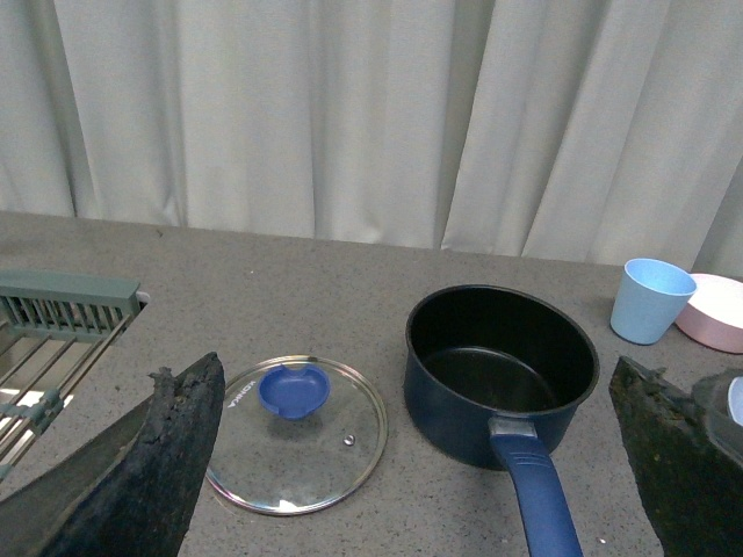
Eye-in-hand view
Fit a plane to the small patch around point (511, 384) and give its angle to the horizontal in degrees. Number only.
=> 4
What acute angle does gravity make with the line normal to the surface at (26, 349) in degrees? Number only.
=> 6
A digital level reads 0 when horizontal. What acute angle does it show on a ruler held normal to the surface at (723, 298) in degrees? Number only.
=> 42
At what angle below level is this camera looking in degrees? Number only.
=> 33
